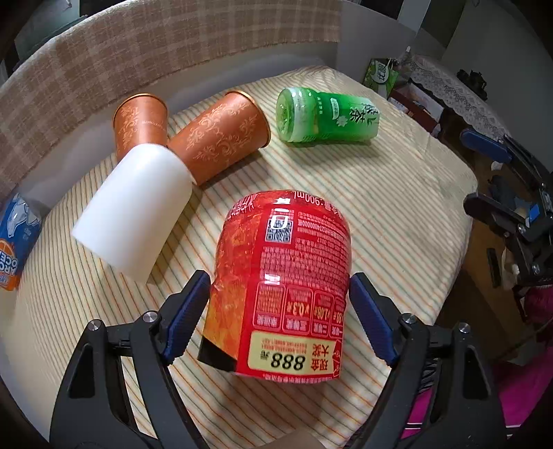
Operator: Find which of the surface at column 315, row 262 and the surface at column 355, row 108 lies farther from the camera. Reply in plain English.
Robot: The farther one is the surface at column 355, row 108.
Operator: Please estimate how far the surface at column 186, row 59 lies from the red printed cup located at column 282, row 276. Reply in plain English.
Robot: Looks like 30.4 cm.
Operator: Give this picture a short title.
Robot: Robot gripper at a striped tabletop
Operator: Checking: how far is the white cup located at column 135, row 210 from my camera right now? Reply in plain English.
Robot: 11.7 cm from the camera.
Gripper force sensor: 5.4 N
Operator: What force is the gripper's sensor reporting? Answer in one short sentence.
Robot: The gripper's force sensor reads 5.4 N.
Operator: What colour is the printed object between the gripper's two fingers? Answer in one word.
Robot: Red
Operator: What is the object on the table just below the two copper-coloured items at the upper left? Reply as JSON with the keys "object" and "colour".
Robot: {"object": "cup", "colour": "white"}
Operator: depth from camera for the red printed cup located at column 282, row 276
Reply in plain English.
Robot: It's about 8.6 cm away.
